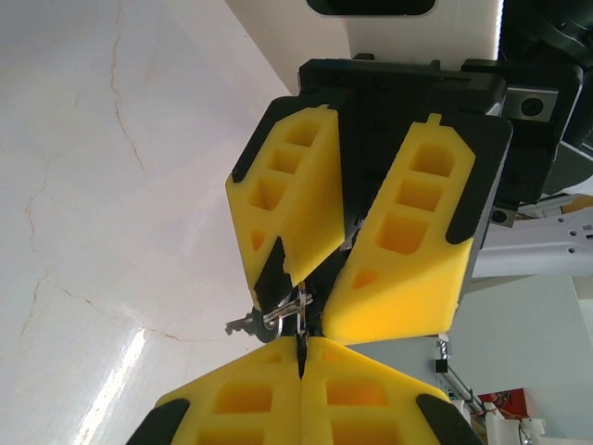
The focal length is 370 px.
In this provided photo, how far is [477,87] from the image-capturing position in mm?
107

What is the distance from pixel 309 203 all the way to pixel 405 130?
4.8cm

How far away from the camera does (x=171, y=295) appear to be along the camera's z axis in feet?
1.068

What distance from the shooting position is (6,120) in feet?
0.837

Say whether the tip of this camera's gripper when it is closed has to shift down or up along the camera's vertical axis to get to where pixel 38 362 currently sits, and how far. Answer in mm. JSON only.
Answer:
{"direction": "down", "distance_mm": 56}

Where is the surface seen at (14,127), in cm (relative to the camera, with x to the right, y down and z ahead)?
(-20.2, -6.7, 25.8)

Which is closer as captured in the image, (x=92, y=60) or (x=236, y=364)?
(x=236, y=364)

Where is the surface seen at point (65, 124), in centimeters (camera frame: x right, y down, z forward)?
(-18.5, -7.7, 28.8)

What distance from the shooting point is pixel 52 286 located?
0.252 meters

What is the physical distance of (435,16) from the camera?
0.117 m

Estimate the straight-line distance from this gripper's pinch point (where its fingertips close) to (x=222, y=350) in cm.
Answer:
28.7

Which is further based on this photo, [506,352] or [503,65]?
[506,352]

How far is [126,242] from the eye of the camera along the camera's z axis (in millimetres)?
304

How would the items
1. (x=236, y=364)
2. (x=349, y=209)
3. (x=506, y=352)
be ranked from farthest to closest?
1. (x=506, y=352)
2. (x=349, y=209)
3. (x=236, y=364)

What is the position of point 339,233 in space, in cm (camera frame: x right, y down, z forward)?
(1.6, 0.4, 14.1)

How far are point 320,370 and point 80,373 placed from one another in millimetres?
249

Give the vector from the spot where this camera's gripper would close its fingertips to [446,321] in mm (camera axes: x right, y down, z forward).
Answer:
(38, -8, 3)

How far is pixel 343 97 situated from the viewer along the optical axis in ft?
0.407

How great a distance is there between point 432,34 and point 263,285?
0.101 metres

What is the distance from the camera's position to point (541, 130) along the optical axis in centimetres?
12.0

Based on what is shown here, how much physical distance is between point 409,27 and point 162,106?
0.310 metres

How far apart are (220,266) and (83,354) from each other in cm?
15.1

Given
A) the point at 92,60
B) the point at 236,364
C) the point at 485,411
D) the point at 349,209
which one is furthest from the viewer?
the point at 485,411

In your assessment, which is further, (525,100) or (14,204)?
(14,204)

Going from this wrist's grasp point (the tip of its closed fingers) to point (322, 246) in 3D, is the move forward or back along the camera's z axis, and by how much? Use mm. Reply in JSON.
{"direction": "forward", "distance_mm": 35}

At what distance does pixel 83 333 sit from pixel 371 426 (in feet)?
0.868

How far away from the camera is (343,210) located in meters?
0.139
